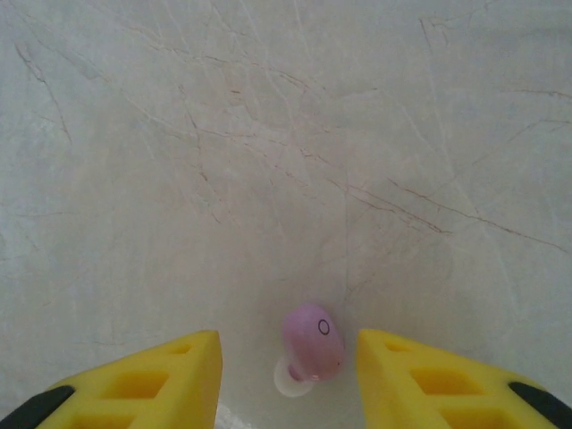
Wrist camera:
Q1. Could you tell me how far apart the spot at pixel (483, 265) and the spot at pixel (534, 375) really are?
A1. Approx. 31 mm.

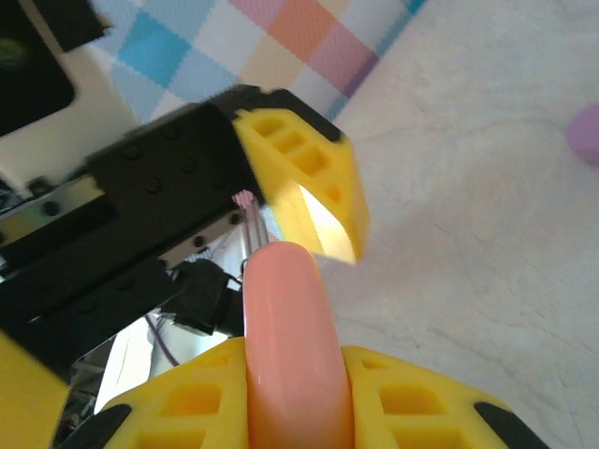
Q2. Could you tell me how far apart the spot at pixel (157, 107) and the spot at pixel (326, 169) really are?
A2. Approx. 608 mm.

